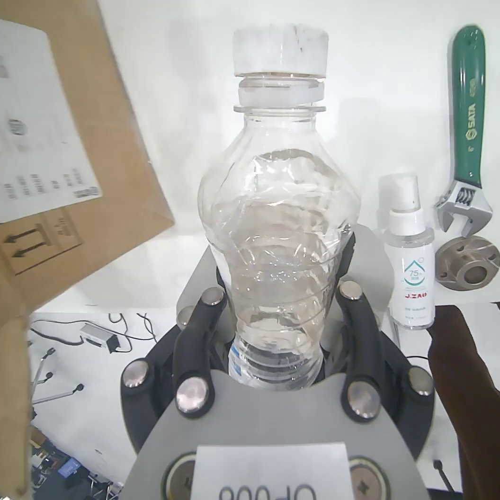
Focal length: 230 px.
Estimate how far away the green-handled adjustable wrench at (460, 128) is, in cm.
17.7
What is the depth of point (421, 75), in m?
0.16
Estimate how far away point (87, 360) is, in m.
1.78
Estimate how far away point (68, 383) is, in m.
2.09
